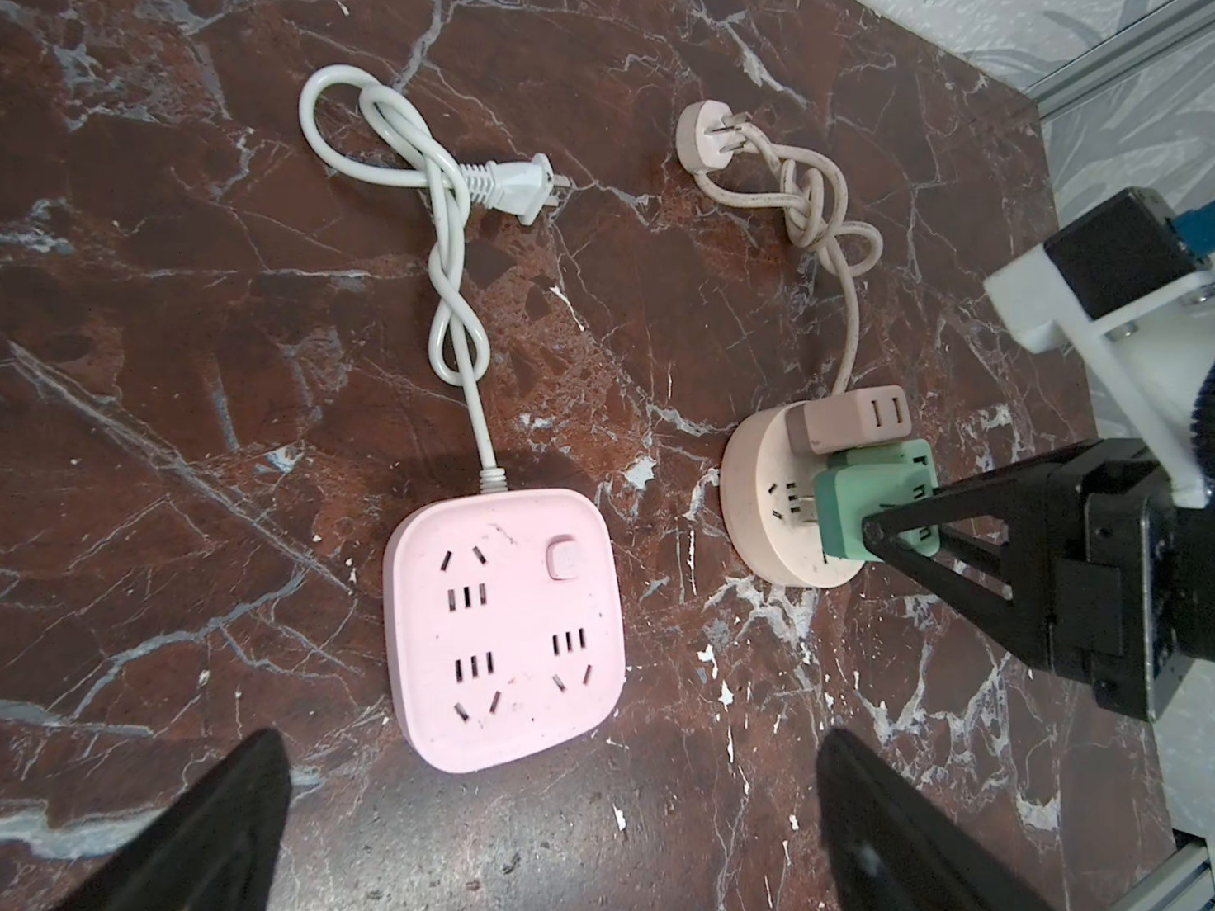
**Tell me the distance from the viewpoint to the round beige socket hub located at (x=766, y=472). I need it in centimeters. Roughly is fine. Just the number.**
30

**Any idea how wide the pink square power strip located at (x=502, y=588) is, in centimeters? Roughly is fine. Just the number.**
10

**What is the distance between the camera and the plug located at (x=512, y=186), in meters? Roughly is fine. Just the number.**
0.26

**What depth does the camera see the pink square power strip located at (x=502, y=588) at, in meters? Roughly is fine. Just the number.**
0.23

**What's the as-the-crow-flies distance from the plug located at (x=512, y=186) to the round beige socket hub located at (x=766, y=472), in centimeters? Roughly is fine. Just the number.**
19

